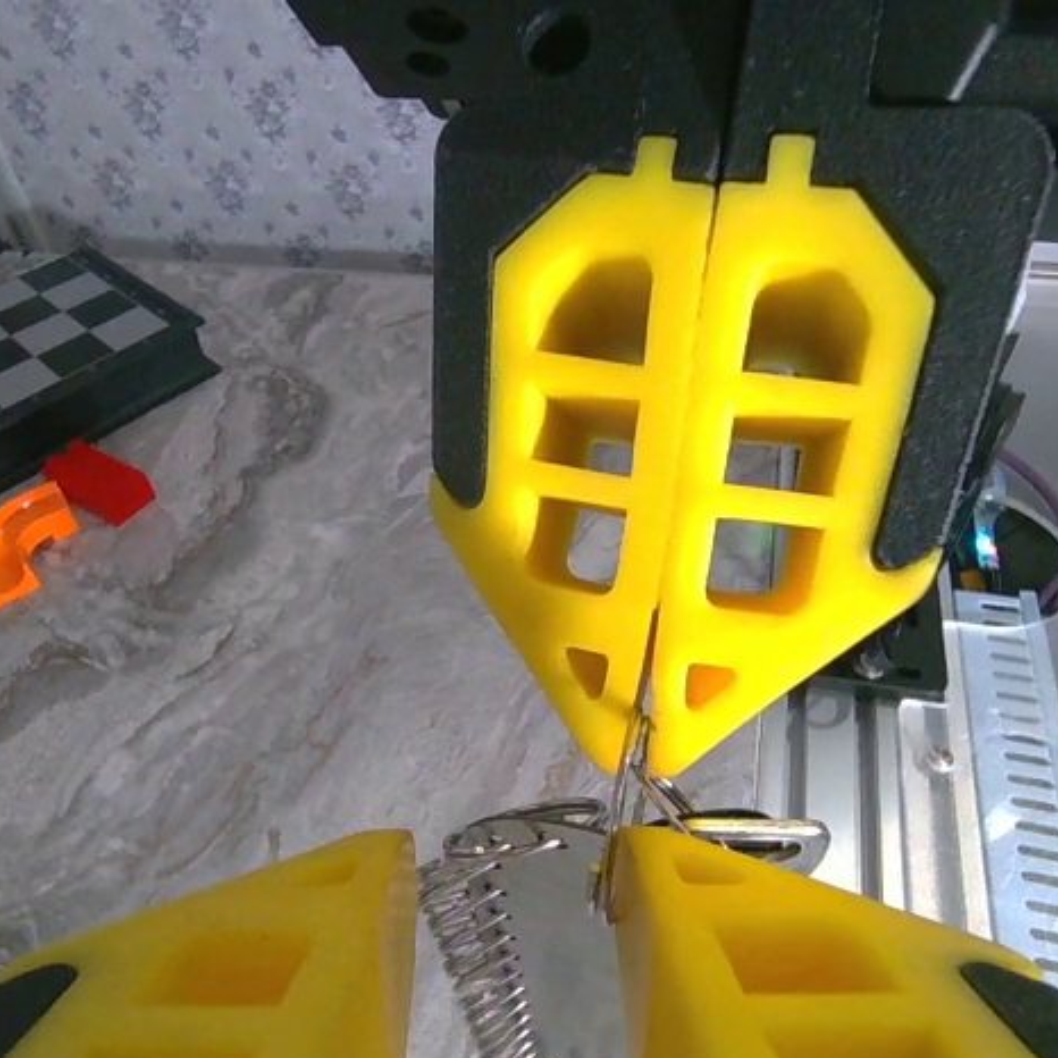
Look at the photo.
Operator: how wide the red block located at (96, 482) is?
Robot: I'd say 0.035m.
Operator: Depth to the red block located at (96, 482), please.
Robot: Looks like 0.529m.
